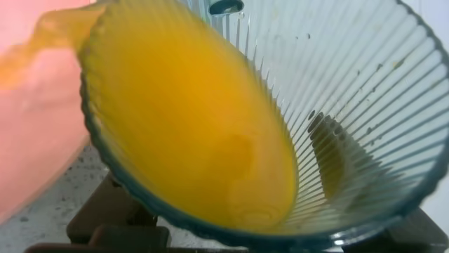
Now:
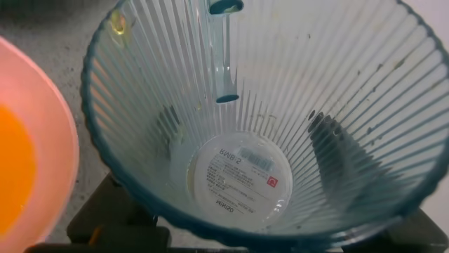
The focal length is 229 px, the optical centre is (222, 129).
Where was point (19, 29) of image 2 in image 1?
out of view
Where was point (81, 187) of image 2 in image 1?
[83, 147]
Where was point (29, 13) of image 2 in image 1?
out of view
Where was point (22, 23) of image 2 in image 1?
out of view
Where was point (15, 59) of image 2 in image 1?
out of view
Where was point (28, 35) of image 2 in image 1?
out of view
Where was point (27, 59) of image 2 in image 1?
out of view
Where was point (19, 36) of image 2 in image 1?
out of view
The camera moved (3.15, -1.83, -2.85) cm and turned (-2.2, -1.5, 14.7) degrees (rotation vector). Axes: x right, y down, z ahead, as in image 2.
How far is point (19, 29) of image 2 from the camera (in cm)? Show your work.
Match in image 1: out of view, so can't triangulate
Depth by eye ≈ 19.9 cm
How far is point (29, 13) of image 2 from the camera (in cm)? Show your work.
Match in image 1: out of view, so can't triangulate
Depth by eye ≈ 21.2 cm
